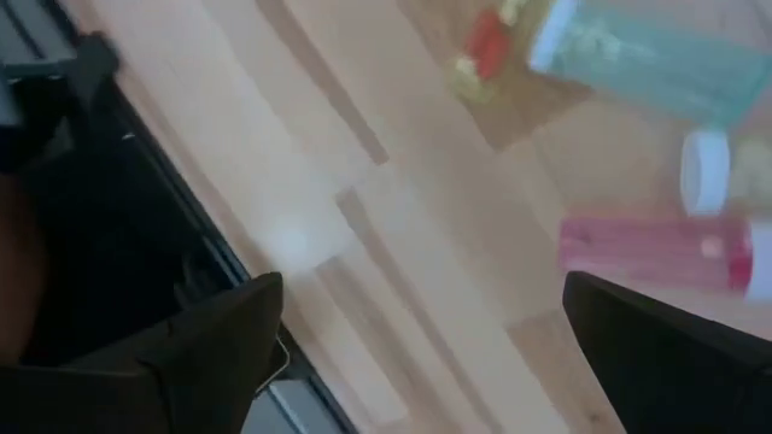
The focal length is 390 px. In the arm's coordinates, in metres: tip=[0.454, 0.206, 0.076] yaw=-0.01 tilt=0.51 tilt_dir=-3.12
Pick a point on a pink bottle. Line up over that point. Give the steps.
Pink bottle: at (658, 252)
Going straight down, the gripper lands at: (498, 203)
Offset right in the picture ≈ 0.062 m
Offset up in the picture ≈ -0.010 m
Picture right, in the arm's axes = (cos(yaw), sin(yaw)) = (cos(-0.01), sin(-0.01)) = (1.000, -0.010)
Picture up, in the arm's axes = (-sin(yaw), cos(yaw)) = (0.010, 1.000)
Move = offset right × picture right + offset up × picture up = 0.062 × (1.000, -0.010) + (-0.010) × (0.010, 1.000) = (0.062, -0.011) m
Target = tip + move = (0.454, 0.206) + (0.062, -0.011) = (0.516, 0.195) m
Length of the move = √(0.062² + (-0.011)²) = 0.063 m
Lined up before moving (within 0.02 m)? 0.063 ≥ 0.02, so no
